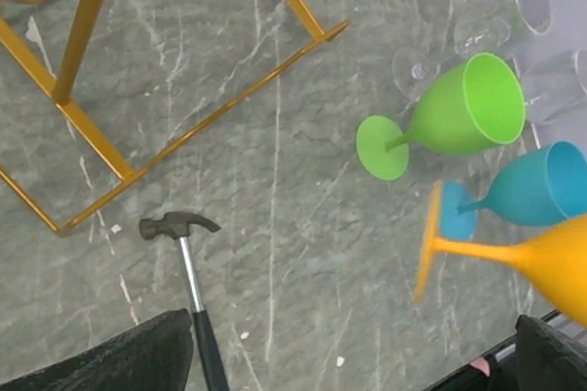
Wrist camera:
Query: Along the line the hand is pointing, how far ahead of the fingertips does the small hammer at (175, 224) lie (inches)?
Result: Roughly 9.3 inches ahead of the tips.
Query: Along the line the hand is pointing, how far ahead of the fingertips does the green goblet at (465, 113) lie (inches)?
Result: Roughly 12.7 inches ahead of the tips.
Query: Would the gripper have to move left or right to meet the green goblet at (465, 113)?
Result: Right for the green goblet at (465, 113).
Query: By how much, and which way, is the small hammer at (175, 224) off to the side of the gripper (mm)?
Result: 162 millimetres left to line up with the small hammer at (175, 224).
